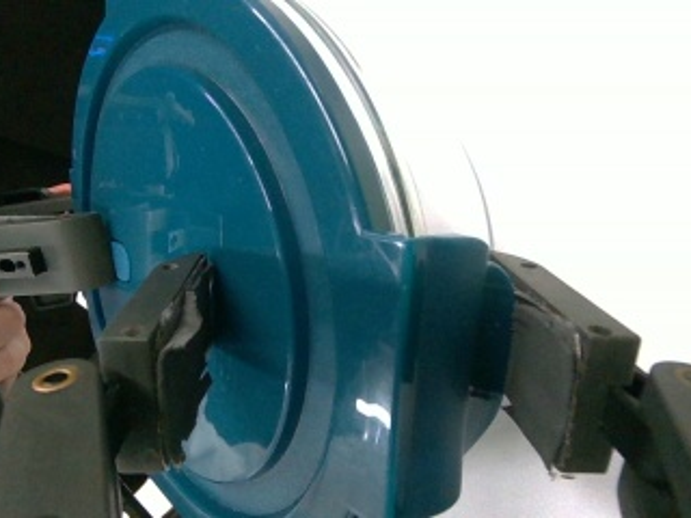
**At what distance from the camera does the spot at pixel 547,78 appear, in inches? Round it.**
Roughly 6 in from the viewpoint.

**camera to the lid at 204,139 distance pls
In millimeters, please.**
Roughly 92 mm from the viewpoint.

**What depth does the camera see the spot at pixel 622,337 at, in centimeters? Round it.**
Estimated at 7 cm.

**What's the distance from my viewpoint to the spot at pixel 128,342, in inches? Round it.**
It's about 3 in away.

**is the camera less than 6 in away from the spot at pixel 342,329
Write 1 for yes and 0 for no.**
1

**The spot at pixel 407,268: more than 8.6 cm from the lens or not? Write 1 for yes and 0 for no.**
0

